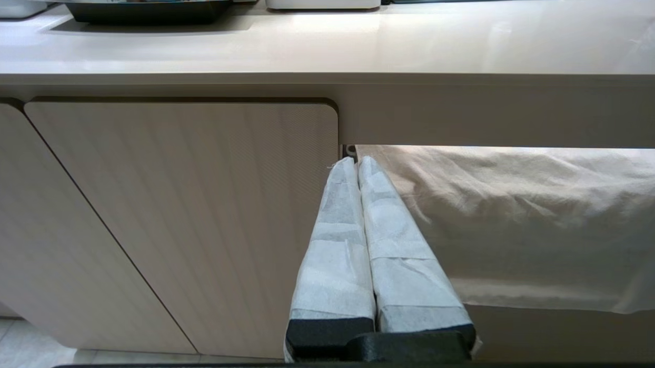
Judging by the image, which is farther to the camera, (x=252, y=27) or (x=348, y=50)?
(x=252, y=27)

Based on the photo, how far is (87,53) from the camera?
0.451m

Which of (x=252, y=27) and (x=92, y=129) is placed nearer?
(x=92, y=129)

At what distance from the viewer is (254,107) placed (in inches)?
16.41

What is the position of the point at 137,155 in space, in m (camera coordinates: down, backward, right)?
(-0.039, -0.482, -0.267)

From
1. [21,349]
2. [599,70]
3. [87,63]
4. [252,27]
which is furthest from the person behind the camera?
[21,349]

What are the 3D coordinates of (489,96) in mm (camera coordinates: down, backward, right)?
(-102, -403, 191)

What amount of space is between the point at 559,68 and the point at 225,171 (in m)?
0.436

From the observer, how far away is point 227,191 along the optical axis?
0.518m

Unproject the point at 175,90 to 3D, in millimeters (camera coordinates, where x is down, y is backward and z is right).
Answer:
(-113, -417, -185)

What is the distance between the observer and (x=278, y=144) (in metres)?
0.451

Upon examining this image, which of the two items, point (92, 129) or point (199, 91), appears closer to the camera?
point (199, 91)

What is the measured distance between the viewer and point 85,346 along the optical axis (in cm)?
104.2

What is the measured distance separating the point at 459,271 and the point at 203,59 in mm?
642

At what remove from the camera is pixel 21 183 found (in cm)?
54.5

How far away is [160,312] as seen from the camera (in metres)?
0.822

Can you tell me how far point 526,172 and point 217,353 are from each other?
930mm

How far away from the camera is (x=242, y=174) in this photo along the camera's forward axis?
0.492 m

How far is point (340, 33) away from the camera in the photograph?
48.2 cm

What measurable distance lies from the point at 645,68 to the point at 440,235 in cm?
43.2

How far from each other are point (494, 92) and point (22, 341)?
4.993 feet

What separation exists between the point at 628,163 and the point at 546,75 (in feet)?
1.607

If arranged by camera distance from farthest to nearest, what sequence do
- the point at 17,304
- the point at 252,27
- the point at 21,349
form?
the point at 21,349, the point at 17,304, the point at 252,27
